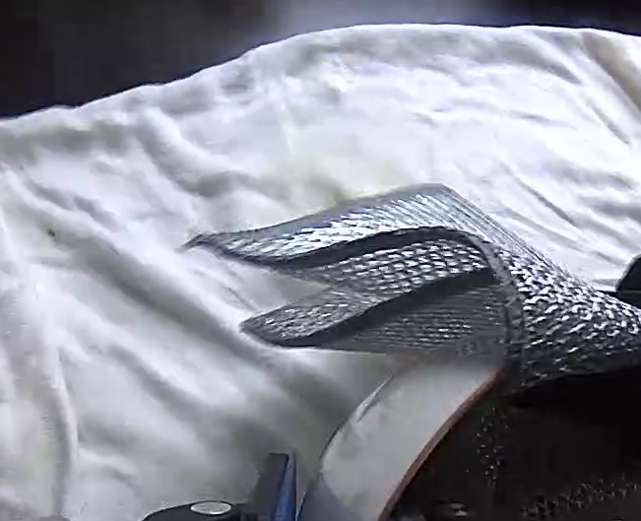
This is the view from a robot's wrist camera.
Less than 90 millimeters between the lens and the point at 535,442? Reply YES or NO. -> NO
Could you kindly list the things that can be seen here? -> There is a white cloth, a silvery-grey folded item, a curved white piece next to something black, and blue and black gripper parts.
What's the camera depth reading for the white towel located at 143,231? -> 270 millimeters
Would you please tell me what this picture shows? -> The picture shows a folded, silvery-grey woven item and a curved white piece with a dark area beside it, in front of a wrinkled white cloth, with part of a gripper at the bottom edge.
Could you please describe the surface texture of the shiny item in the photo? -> It has a woven, mesh-like texture.
How far is the point located at 369,448 from me, looking through this camera? -> 127 millimeters
